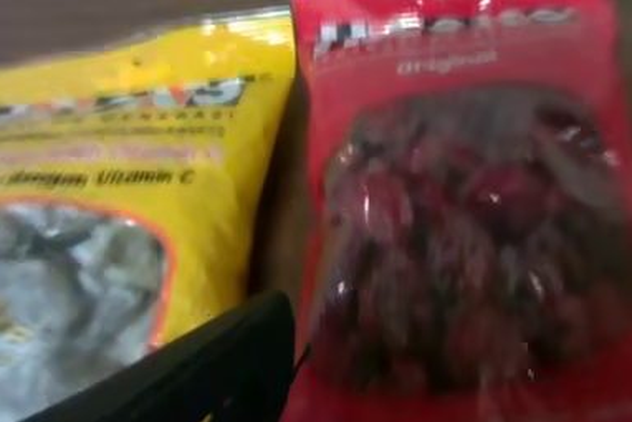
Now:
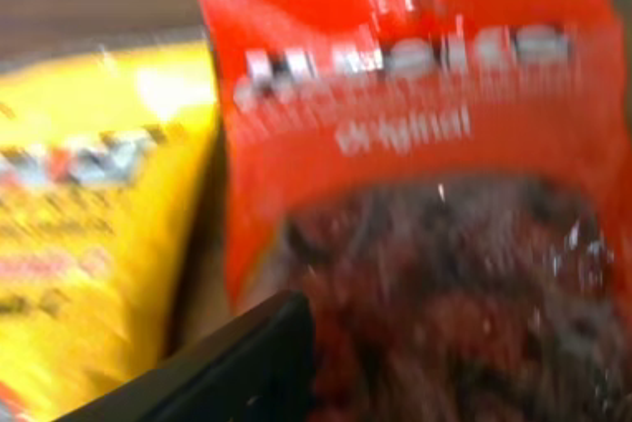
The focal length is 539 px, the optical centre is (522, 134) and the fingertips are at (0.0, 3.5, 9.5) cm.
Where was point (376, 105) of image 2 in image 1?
[422, 48]
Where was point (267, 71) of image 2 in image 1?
[336, 29]
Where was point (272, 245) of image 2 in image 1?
[345, 137]
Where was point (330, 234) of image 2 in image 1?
[390, 128]
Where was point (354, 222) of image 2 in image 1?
[408, 121]
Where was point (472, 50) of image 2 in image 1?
[496, 11]
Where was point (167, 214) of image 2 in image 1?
[262, 128]
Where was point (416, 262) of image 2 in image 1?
[456, 146]
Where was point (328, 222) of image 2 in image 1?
[388, 121]
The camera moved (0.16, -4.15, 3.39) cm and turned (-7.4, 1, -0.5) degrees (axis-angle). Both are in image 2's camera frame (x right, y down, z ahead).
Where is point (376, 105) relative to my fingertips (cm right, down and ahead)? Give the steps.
Match in image 1: (422, 48)
Lens distortion: small
Corrected for the turn = (422, 48) rotated by (7.4, -1, 0.5) degrees = (410, -27)
Disparity in y = -27 - 105 = -132 px
Pixels from centre = -27 - 134 = -161 px
Depth = (focal length * move down - pixels from centre * move ahead) / disparity = (539 * (-4.15) - (-161) * 3.39) / (-132) = (-2236.85 - (-545.79)) / (-132) = -1691.06 / (-132) = 12.8 cm
Right of the camera = (x - centre x) * depth / focal length = (376 - 522) * 12.8 / 539 = -3.5 cm
Down from the camera = (y - centre y) * depth / focal length = (105 - 134) * 12.8 / 539 = -0.7 cm
From the fingertips = (right, down, depth) - fingertips = (-3.5, -0.7, 12.8) - (0.0, 3.5, 9.5) = (-3.5, -4.2, 3.3) cm
Between the fingers? no
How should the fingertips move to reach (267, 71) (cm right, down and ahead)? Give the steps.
Match in image 1: (336, 29)
Lens distortion: small
Corrected for the turn = (336, 29) rotated by (7.4, -1, 0.5) degrees = (320, -48)
Disparity in y = -48 - 71 = -119 px
Pixels from centre = -48 - 134 = -182 px
Depth = (focal length * move down - pixels from centre * move ahead) / disparity = (539 * (-4.15) - (-182) * 3.39) / (-119) = (-2236.85 - (-616.98)) / (-119) = -1619.87 / (-119) = 13.6 cm
Right of the camera = (x - centre x) * depth / focal length = (267 - 522) * 13.6 / 539 = -6.4 cm
Down from the camera = (y - centre y) * depth / focal length = (71 - 134) * 13.6 / 539 = -1.6 cm
From the fingertips = (right, down, depth) - fingertips = (-6.4, -1.6, 13.6) - (0.0, 3.5, 9.5) = (-6.4, -5.1, 4.1) cm
Between the fingers? no
